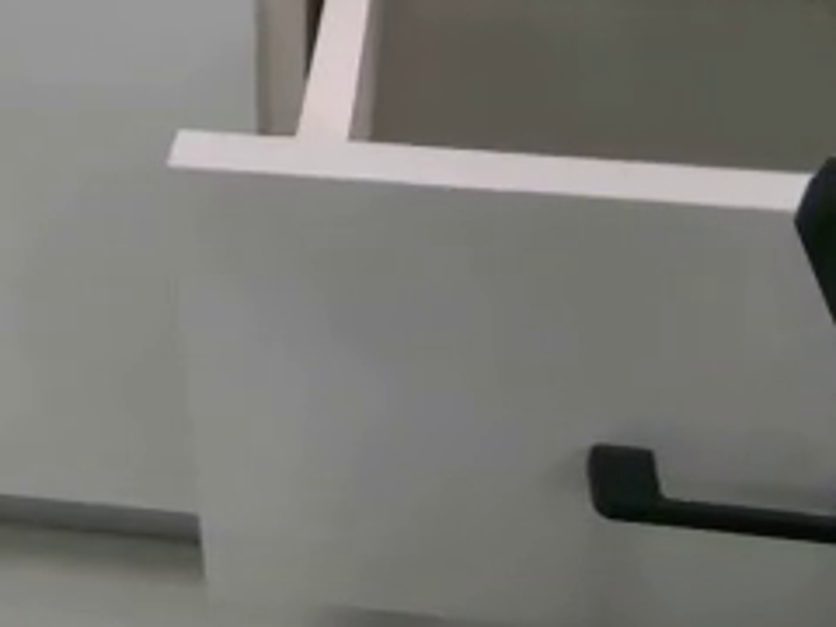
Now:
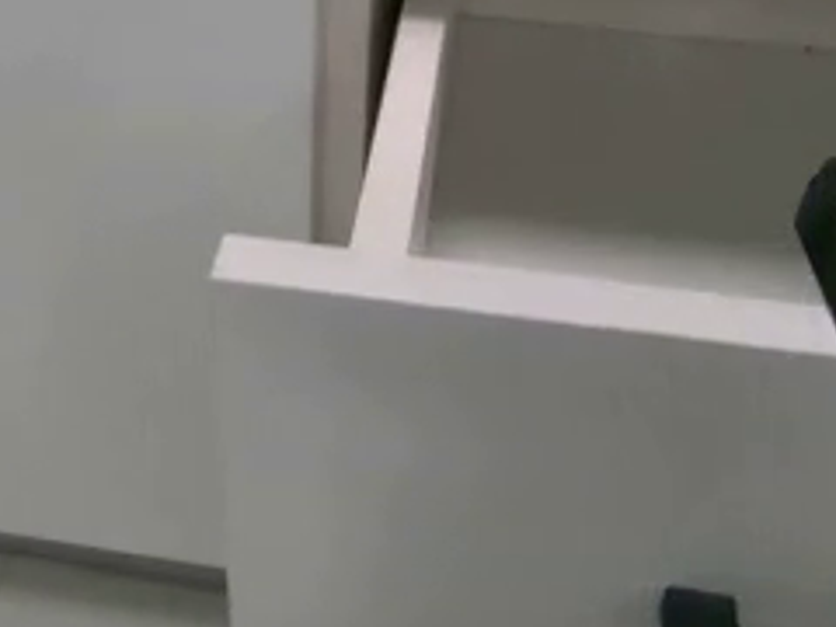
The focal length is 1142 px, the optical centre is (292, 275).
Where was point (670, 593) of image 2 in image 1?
[596, 451]
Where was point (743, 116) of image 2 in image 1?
[661, 57]
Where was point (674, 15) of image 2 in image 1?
out of view
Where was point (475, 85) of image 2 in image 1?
[410, 38]
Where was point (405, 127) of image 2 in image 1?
[341, 51]
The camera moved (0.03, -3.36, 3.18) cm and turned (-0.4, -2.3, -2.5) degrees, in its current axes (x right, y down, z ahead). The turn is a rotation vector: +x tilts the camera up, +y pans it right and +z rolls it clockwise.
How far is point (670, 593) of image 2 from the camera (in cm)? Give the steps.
Same point in image 1: (596, 451)
Lens distortion: small
Without the rotation = (596, 451) rotated by (0.4, 2.3, 2.5) degrees = (637, 459)
Shift in y = 459 − 593 = -134 px
Pixels from centre = 459 − 275 = 184 px
Depth = (focal length × move down − pixels from centre × move ahead) ÷ shift = (1142 × (-3.36) − 184 × 3.18) ÷ (-134) = (-3837.12 − 585.12) ÷ (-134) = -4422.24 ÷ (-134) = 33.0 cm
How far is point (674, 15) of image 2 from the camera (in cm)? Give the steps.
Same point in image 1: out of view, so can't triangulate
Depth by eye ≈ 66.5 cm
